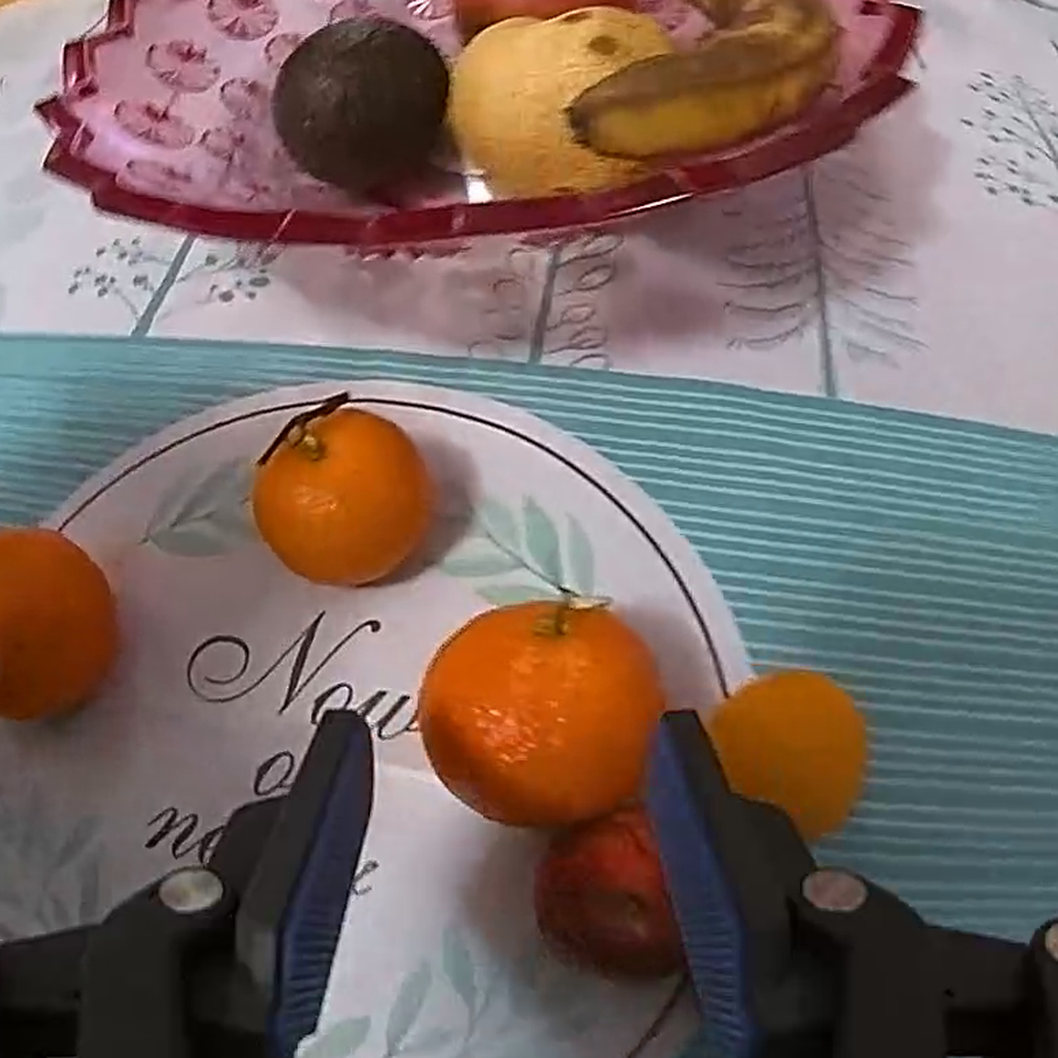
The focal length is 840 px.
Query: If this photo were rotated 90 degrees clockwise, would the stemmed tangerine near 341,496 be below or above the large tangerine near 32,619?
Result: below
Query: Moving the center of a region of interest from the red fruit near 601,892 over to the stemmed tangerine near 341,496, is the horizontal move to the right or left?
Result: left
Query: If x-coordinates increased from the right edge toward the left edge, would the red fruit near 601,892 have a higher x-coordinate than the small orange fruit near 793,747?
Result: yes
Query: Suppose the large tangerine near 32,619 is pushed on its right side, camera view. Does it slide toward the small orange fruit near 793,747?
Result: no
